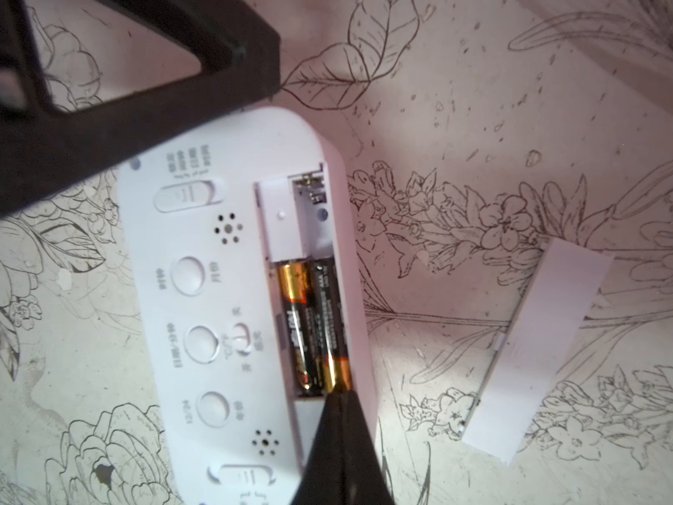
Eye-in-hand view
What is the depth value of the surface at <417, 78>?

4.7 inches.

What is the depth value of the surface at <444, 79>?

4.6 inches.

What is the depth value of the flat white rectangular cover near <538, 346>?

4.8 inches.

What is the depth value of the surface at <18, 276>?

6.8 inches.

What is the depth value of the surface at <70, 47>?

5.8 inches.

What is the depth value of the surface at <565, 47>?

4.3 inches.

